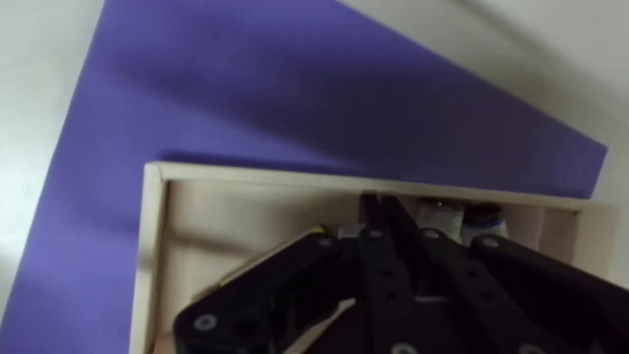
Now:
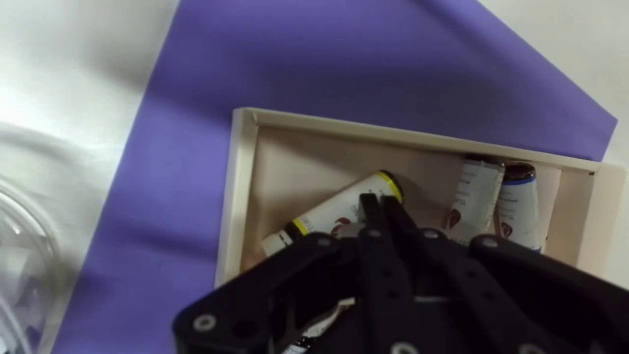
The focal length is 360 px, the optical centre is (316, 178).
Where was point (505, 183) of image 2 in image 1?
[468, 227]
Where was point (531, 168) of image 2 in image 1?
[499, 209]
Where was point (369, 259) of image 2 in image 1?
on the gripper
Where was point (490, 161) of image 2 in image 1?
[448, 203]
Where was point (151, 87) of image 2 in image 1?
[54, 170]
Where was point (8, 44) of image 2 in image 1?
out of view
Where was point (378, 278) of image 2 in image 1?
on the gripper
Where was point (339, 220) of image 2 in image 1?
hidden
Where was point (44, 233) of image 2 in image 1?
out of view
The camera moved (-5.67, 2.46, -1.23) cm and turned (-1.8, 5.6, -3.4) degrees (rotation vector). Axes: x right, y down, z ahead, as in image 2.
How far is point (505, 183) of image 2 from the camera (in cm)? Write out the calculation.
Same point in image 1: (468, 227)
Lens distortion: small
Without the rotation = (468, 227) rotated by (1.8, -5.6, 3.4) degrees = (425, 222)
Parallax in x = 425 - 505 = -80 px
Pixels from centre = 425 - 316 = 109 px
Depth = (focal length · move right - pixels from centre · move ahead) / parallax = (360 · (-5.67) - 109 · (-1.23)) / (-80) = (-2041.2 - (-134.07)) / (-80) = -1907.13 / (-80) = 23.8 cm
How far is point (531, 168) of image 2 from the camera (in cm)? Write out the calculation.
Same point in image 1: (499, 209)
Lens distortion: small
Without the rotation = (499, 209) rotated by (1.8, -5.6, 3.4) degrees = (455, 206)
Parallax in x = 455 - 531 = -76 px
Pixels from centre = 455 - 316 = 139 px
Depth = (focal length · move right - pixels from centre · move ahead) / parallax = (360 · (-5.67) - 139 · (-1.23)) / (-76) = (-2041.2 - (-170.97)) / (-76) = -1870.23 / (-76) = 24.6 cm
